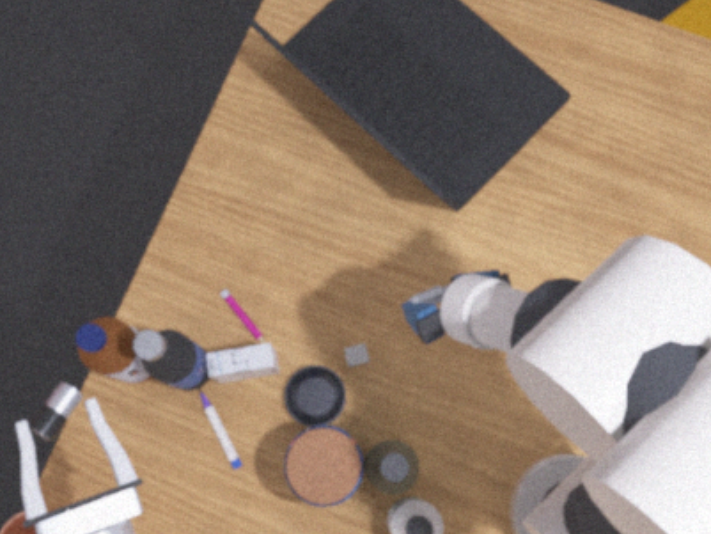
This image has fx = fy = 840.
(1) Which of the two, the bottle at column 110, row 350 or the bowl at column 314, row 396, is further from the camera?
Solution: the bowl
(2) What's the range from the camera to pixel column 174, row 472?
Solution: 1050 mm
(3) Can you measure the bottle at column 110, row 350 to pixel column 523, row 355?
Solution: 535 mm
(4) So how far away from us is pixel column 486, row 117 in this picture?
Solution: 1145 mm
